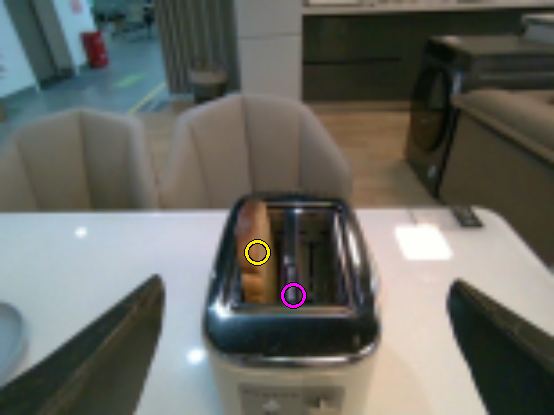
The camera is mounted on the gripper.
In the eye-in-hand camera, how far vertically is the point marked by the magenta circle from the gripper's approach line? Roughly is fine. In the eye-in-hand camera, the up/down gap between the gripper's aim and the point marked by the magenta circle is 0.15 metres down.
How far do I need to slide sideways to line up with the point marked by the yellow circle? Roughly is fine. I need to move sideways to line up with the point marked by the yellow circle, and the move is 0.03 metres left.
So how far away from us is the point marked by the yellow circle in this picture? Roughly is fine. The z-distance from the camera to the point marked by the yellow circle is 0.31 metres.
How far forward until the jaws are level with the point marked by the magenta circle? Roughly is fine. In the gripper's forward direction, the gap from the tips to the point marked by the magenta circle measures 0.15 metres.
